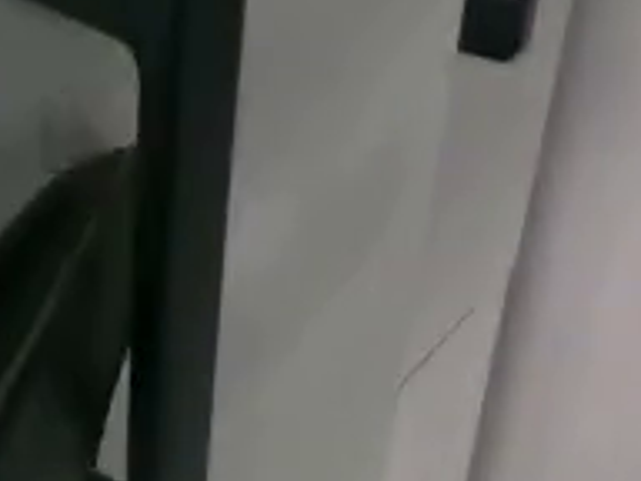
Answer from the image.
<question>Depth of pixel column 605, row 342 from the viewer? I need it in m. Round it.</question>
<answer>Around 0.54 meters.</answer>
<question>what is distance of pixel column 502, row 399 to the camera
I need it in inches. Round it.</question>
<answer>Around 23 inches.</answer>
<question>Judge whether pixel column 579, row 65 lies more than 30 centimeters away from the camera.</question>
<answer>Yes.</answer>
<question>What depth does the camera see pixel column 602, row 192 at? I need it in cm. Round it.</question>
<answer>Around 52 centimeters.</answer>
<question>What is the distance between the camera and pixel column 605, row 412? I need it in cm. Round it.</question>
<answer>Around 56 centimeters.</answer>
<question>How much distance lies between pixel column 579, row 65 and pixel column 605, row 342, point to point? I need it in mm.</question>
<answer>Around 143 millimeters.</answer>
